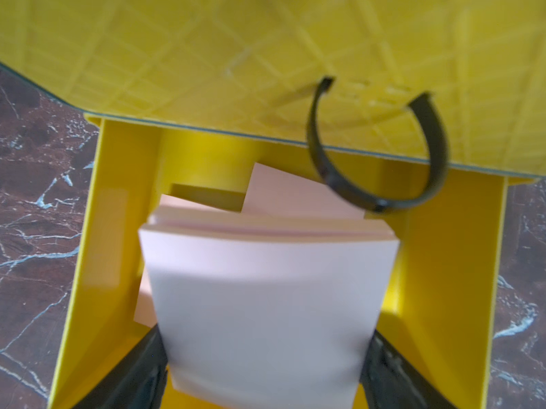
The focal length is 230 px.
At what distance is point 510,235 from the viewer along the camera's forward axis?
0.182m

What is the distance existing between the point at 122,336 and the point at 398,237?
19.0cm

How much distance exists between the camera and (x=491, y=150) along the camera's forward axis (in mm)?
77

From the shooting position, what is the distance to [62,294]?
5.82 inches

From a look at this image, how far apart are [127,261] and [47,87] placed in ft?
0.307

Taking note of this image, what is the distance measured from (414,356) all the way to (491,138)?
0.437 feet

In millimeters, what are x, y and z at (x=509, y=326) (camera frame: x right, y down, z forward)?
(171, 83, 178)

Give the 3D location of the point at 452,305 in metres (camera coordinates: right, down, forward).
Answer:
(0.093, 0.049, 0.127)

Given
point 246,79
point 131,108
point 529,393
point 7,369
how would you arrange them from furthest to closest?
point 529,393 → point 7,369 → point 131,108 → point 246,79

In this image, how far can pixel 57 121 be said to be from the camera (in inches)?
6.05

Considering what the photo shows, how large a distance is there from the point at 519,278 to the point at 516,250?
0.064ft

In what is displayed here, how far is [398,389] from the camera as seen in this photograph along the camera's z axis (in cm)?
7.0

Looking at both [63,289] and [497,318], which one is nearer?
[63,289]

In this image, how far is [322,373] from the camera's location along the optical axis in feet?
0.269

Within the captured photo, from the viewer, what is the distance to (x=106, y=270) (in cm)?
11.0

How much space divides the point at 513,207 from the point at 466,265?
10.7 cm

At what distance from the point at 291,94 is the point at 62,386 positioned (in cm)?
13.9

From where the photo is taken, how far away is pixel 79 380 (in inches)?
3.99

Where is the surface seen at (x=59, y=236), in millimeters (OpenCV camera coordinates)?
(-146, 20, 150)

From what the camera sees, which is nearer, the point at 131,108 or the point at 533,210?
the point at 131,108

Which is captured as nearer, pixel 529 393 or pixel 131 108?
pixel 131 108

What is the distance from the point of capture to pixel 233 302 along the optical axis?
71 mm

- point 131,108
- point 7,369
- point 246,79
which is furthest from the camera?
point 7,369
